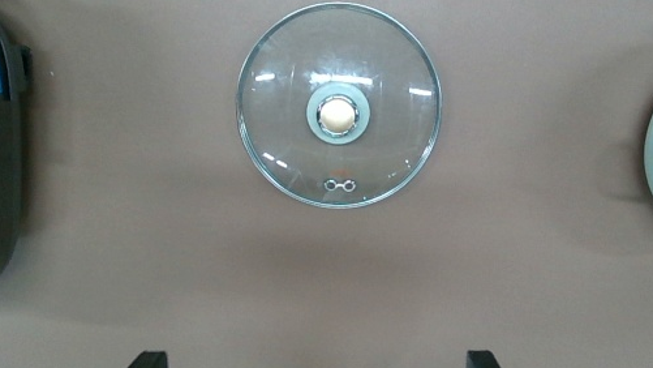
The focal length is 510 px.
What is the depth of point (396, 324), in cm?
65.2
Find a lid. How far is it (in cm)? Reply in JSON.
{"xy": [339, 105], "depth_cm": 53.7}
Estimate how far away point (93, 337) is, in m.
0.657
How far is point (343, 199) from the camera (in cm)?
61.7
